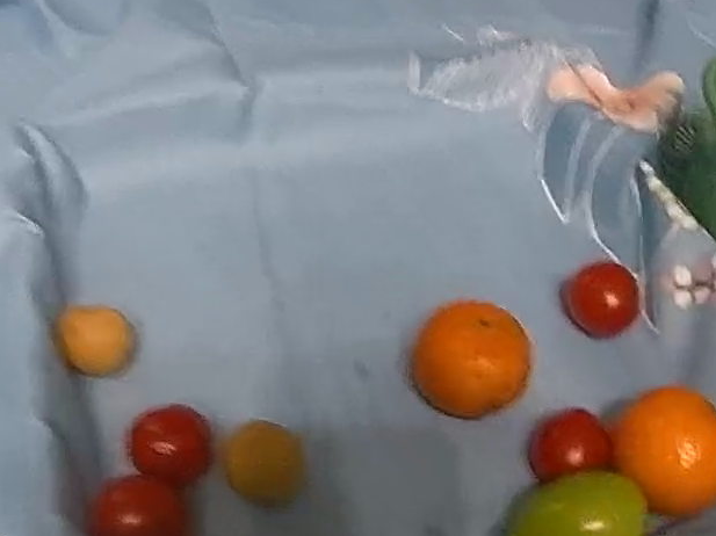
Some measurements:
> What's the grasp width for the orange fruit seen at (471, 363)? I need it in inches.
approximately 1.6 inches
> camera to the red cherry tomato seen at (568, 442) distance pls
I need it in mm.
approximately 228 millimetres
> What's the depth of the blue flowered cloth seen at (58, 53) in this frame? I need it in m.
approximately 0.370 metres
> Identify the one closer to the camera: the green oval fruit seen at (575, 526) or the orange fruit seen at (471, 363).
the green oval fruit
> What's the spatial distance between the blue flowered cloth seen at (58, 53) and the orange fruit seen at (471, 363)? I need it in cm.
approximately 30.4 centimetres
